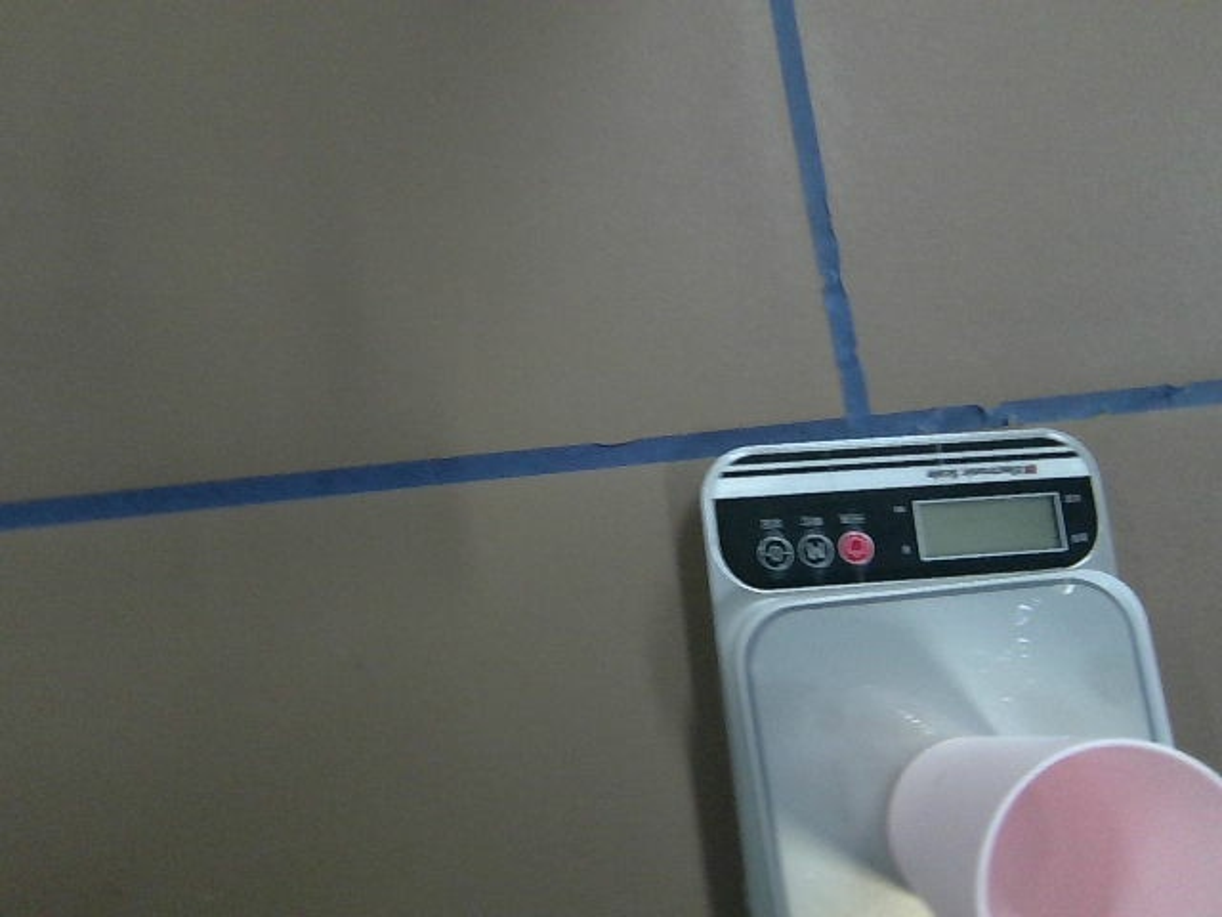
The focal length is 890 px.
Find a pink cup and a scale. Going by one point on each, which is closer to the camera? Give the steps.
Pink cup: pixel (986, 860), depth: about 22.9 cm
Scale: pixel (919, 591), depth: about 30.1 cm
Depths: 22.9 < 30.1
Answer: pink cup
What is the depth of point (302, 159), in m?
0.345
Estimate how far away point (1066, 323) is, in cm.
35.9
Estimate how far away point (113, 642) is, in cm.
31.7
